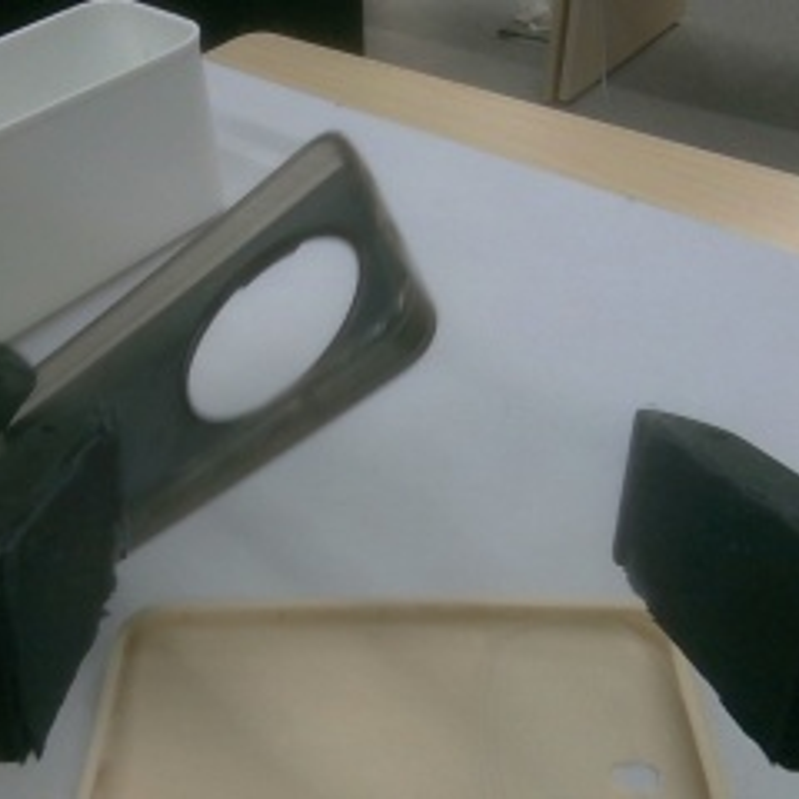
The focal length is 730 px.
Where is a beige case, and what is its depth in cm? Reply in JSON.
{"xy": [344, 700], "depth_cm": 21.2}
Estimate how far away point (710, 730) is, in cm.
19.4
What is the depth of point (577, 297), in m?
0.32
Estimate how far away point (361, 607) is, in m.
0.23
